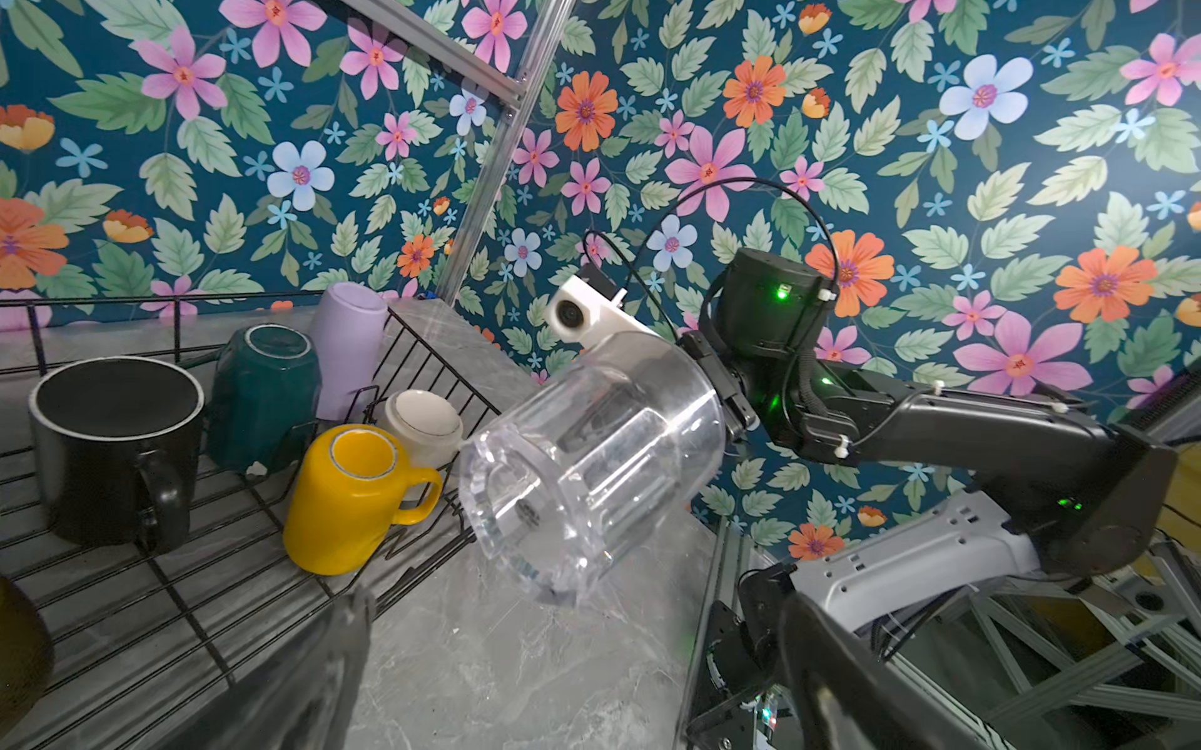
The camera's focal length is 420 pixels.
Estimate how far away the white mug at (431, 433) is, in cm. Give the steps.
True size ≈ 8.4 cm
Endpoints: (397, 393), (452, 458)
Size in pixels = √((452 - 397)² + (458 - 393)²) = 85 px
Depth = focal length × true size / size in pixels = 420 × 8.4 / 85 = 41.5 cm
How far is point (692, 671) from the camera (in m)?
0.49
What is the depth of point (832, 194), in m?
0.62
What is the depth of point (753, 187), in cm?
66.4
